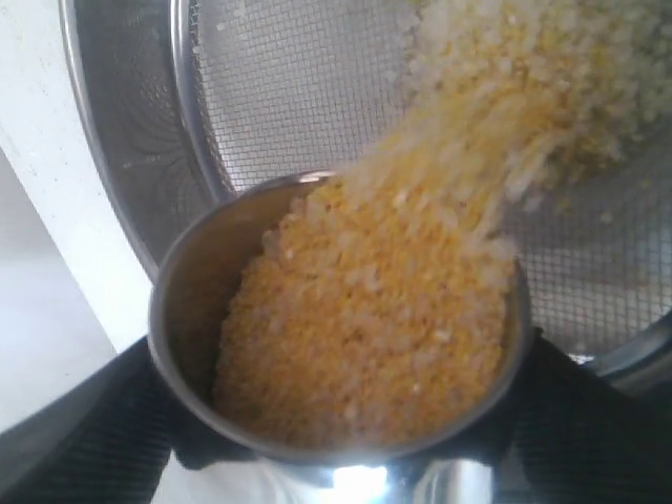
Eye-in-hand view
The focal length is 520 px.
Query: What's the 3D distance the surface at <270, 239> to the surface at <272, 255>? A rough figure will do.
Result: 4 mm
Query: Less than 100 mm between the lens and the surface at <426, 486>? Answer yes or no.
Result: Yes.
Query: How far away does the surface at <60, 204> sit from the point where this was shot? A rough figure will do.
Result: Maybe 404 mm.
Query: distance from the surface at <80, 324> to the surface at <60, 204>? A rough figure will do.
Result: My estimate is 152 mm.
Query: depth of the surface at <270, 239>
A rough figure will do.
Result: 119 mm, roughly.
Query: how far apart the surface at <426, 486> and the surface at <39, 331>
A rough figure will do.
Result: Just about 495 mm.
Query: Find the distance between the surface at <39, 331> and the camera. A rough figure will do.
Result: Roughly 479 mm from the viewpoint.
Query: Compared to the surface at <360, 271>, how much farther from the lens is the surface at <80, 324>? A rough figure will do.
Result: Approximately 393 mm.
